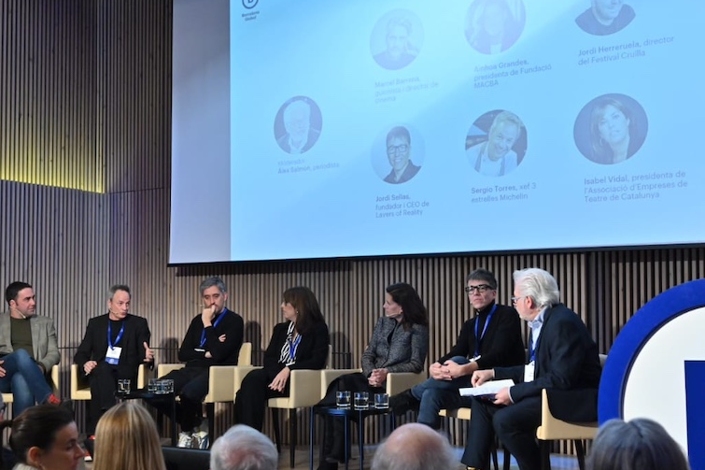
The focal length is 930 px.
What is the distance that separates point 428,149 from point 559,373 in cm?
263

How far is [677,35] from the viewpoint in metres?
5.90

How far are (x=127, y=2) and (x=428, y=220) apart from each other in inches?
161

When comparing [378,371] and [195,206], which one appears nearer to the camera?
[378,371]

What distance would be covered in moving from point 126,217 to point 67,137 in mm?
941

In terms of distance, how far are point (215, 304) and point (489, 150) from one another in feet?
7.88

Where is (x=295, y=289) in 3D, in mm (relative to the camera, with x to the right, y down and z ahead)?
(-411, 392, 6690)

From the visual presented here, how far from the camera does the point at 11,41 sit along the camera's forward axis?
8.53 metres

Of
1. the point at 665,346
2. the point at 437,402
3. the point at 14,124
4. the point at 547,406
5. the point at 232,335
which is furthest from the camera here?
the point at 14,124

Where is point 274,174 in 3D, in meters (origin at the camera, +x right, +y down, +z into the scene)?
(-0.64, -0.50, 7.68)

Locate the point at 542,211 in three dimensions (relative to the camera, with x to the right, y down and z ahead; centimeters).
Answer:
(129, -16, 635)

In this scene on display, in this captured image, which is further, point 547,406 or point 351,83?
point 351,83

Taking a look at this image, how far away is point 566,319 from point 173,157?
185 inches

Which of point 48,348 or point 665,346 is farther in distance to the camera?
point 48,348

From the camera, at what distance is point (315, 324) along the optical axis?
21.9ft

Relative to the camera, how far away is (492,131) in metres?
6.60

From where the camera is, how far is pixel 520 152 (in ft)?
21.2

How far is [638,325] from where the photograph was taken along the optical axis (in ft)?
11.8

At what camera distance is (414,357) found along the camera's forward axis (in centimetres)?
617

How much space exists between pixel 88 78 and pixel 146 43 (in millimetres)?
758

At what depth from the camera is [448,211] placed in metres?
6.77

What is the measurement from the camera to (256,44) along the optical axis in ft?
26.0

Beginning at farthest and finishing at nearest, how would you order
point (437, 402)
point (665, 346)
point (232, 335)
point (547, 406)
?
point (232, 335) > point (437, 402) > point (547, 406) > point (665, 346)
